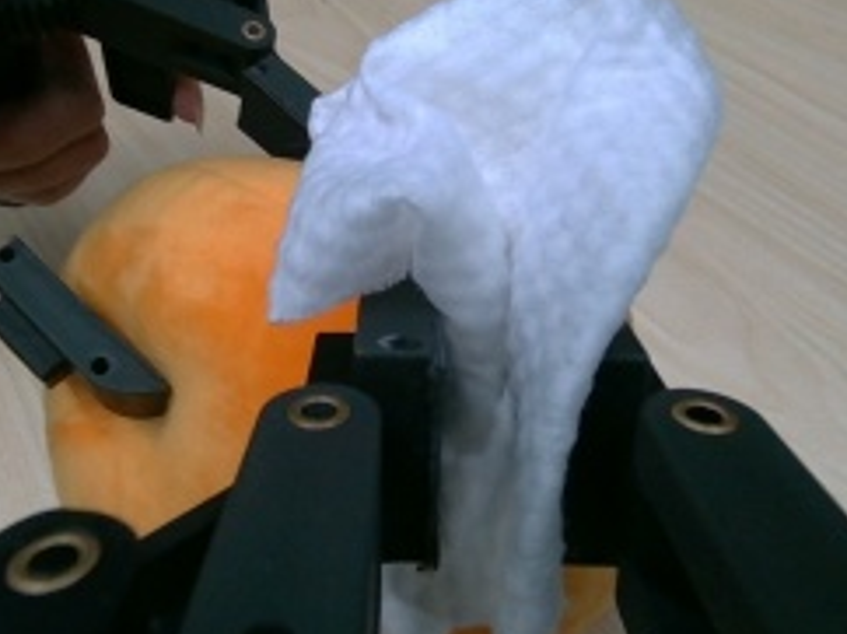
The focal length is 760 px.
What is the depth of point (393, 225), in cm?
8.2
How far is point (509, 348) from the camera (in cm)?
8.2
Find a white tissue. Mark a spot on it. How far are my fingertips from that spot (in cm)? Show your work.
Where the fingertips would meet: pixel (451, 279), depth ≈ 11.2 cm
White tissue: pixel (512, 138), depth ≈ 8.3 cm
Ahead = object depth - fingertip depth = 8.3 - 11.2 = -2.9 cm
Right of the fingertips ≈ 0.4 cm
Down from the fingertips ≈ -1.7 cm
Distance = √(ahead² + right² + down²) = √((-2.9)² + 0.4² + (-1.7)²) = 3.4 cm
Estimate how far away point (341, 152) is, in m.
0.09
